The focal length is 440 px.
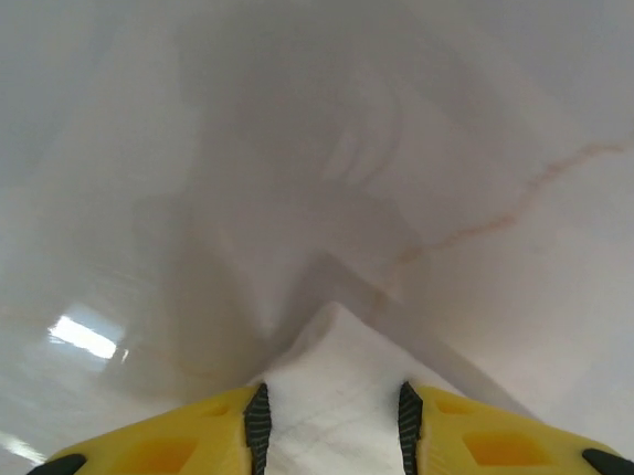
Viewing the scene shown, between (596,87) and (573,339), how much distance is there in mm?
56

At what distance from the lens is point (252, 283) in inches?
3.40

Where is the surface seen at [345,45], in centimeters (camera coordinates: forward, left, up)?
(7.4, -0.5, 3.3)

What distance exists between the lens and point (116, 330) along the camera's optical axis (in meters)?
0.087

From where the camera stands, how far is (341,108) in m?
0.077

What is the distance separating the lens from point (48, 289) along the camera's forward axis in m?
0.082

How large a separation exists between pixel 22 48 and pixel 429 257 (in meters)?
0.080

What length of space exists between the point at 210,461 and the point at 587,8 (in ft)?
0.321

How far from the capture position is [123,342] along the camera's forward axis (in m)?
0.088

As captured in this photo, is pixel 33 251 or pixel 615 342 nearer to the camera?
pixel 33 251

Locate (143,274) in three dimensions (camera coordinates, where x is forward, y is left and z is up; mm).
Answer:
(83, 33, -7)

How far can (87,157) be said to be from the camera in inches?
2.98

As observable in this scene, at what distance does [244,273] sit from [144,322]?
0.074ft

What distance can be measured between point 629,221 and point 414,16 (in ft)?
0.208

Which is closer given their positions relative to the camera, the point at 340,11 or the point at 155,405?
the point at 340,11

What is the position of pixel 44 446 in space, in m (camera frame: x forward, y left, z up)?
(0.094, 0.059, -0.045)

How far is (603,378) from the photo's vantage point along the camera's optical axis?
0.344 feet

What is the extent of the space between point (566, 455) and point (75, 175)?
90 millimetres

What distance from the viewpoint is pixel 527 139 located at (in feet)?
0.272

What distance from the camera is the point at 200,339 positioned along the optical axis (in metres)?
0.089
